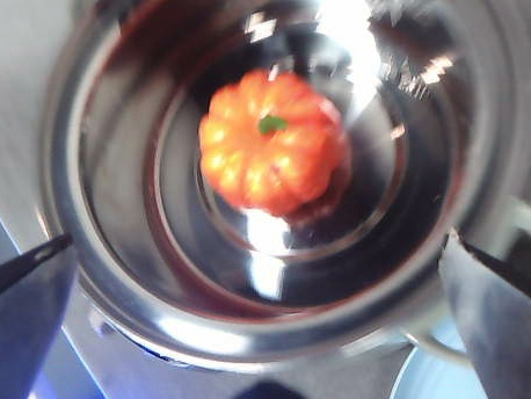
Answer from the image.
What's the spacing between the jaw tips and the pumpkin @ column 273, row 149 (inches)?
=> 5.5 in
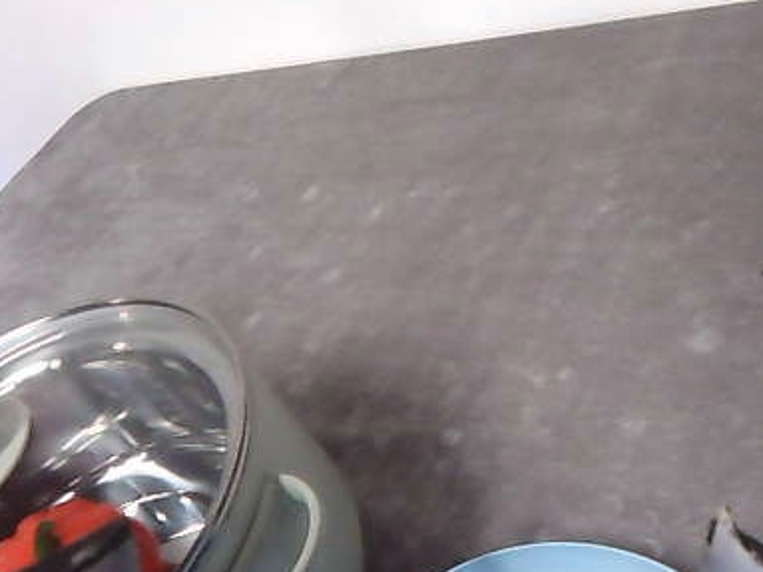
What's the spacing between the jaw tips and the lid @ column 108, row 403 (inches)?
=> 15.0 in
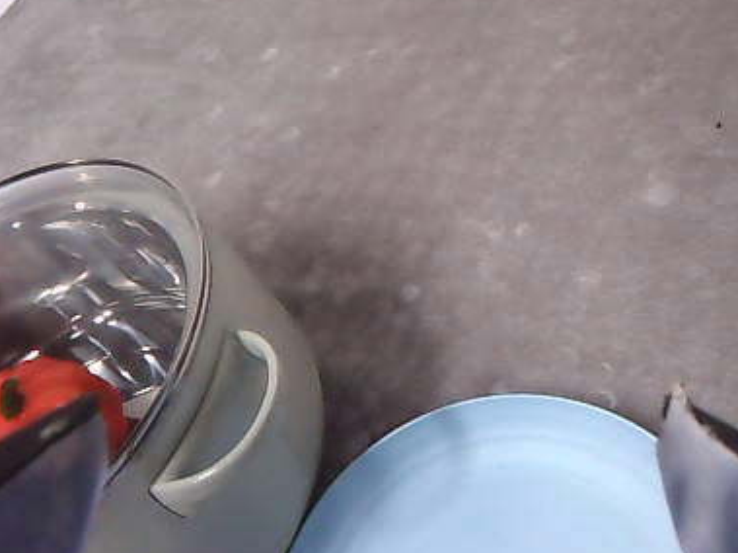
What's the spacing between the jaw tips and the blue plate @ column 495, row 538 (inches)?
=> 11.0 in
